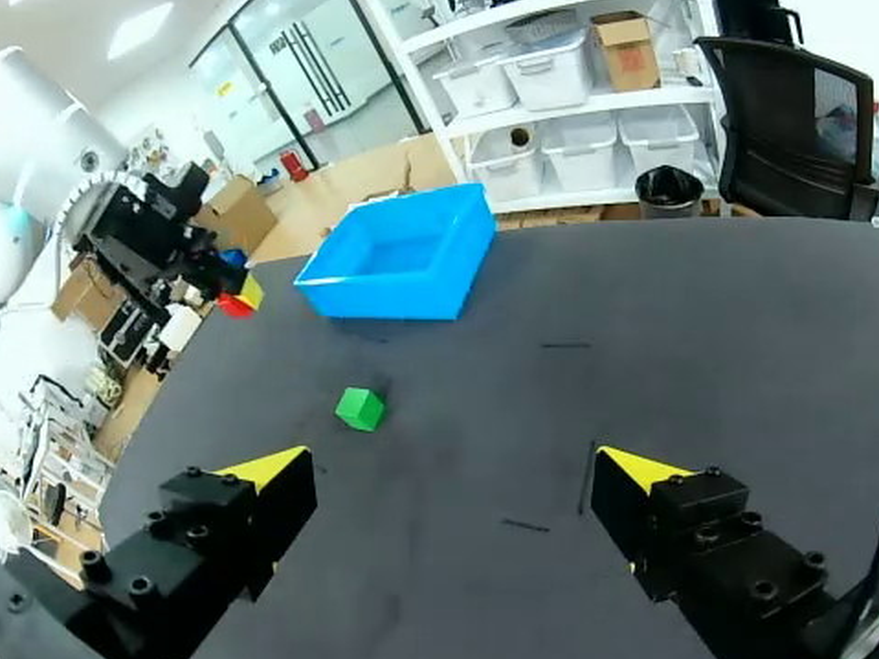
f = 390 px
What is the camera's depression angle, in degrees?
42 degrees.
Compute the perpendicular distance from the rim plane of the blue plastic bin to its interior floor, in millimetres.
68 mm.
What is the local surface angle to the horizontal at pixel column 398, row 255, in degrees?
4 degrees.
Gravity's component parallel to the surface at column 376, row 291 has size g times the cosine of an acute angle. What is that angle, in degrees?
0 degrees.
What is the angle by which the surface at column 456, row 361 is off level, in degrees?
0 degrees.
